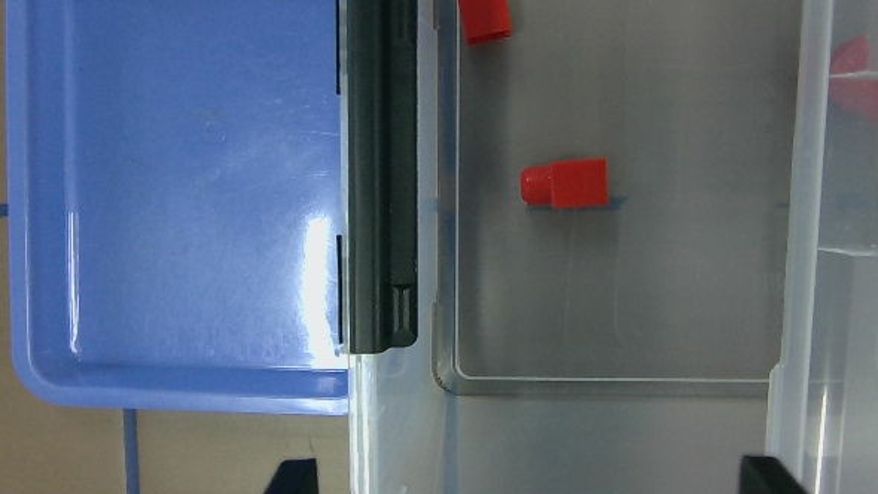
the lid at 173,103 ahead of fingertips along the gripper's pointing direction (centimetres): 35
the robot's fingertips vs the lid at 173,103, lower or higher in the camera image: lower
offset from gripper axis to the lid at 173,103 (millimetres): left by 232, then up by 103
